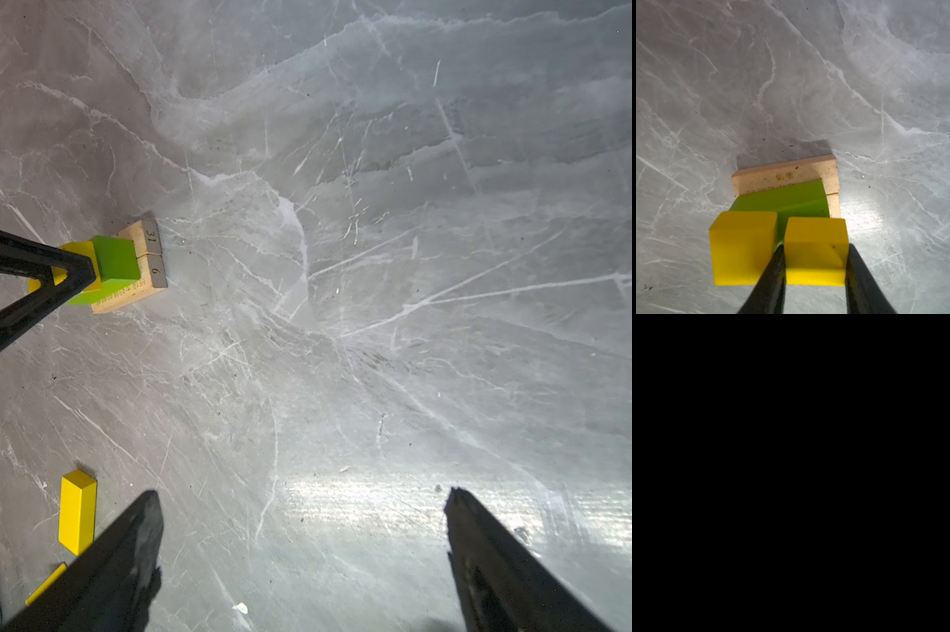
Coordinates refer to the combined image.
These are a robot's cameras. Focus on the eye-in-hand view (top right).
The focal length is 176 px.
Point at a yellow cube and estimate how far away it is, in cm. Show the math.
Location: (743, 238)
Edges: (711, 248), (774, 248)
Apparent span = 774 - 711 = 63 px
Physical span ≈ 3.1 cm
Depth = focal length × physical span / apparent span = 176 × 3.1 / 63 = 8.7 cm
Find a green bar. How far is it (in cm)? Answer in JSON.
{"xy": [788, 199], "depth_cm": 10.7}
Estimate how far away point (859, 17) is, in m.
0.118
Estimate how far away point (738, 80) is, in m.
0.121
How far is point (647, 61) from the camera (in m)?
0.114
